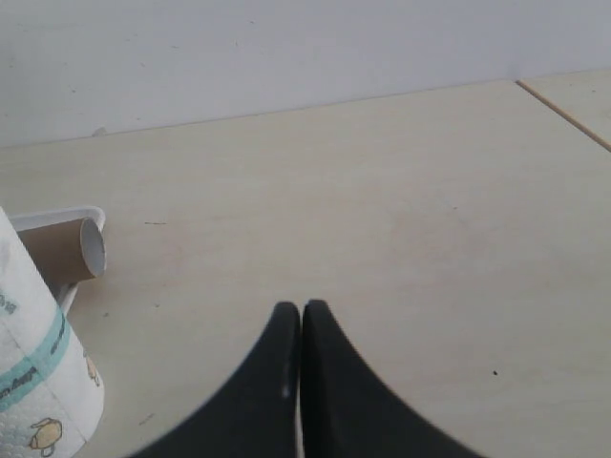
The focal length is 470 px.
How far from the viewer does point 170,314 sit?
37.3 centimetres

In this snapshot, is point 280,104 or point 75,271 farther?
point 280,104

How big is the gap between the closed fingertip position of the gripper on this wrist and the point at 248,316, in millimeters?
250

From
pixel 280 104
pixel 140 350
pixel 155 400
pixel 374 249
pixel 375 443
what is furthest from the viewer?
pixel 280 104

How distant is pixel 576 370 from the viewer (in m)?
0.294

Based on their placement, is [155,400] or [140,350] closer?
[155,400]

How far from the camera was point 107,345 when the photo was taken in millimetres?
353

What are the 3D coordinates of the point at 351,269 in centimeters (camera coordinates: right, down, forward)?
(4.0, 5.0, 39.3)

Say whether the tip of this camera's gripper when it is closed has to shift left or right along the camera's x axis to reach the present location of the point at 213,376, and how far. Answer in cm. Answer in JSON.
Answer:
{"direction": "left", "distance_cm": 6.1}

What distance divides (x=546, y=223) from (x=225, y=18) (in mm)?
452

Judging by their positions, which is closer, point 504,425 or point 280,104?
point 504,425

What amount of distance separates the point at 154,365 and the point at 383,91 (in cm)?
51.0

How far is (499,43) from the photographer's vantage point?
669 millimetres

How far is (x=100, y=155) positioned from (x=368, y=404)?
637 millimetres

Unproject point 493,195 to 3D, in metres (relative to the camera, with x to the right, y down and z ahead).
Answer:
(0.183, -0.014, 0.460)

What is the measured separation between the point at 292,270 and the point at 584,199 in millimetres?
277

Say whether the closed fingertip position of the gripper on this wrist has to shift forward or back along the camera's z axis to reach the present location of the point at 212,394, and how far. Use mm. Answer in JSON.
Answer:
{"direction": "forward", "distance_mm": 189}

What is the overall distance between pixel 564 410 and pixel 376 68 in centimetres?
51.1

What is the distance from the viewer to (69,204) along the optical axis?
1.750 feet

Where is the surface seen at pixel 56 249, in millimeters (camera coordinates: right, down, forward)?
(-190, 31, 365)

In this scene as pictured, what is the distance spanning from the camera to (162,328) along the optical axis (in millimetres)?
361

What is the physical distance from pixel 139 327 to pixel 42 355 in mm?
112

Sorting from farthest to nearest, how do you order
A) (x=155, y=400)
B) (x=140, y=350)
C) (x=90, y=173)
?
1. (x=90, y=173)
2. (x=140, y=350)
3. (x=155, y=400)

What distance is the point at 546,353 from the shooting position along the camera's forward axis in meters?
0.307

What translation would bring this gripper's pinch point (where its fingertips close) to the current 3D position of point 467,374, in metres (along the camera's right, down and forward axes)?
(0.104, 0.073, 0.180)

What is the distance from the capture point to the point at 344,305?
0.359m

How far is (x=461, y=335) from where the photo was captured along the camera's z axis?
1.068 feet
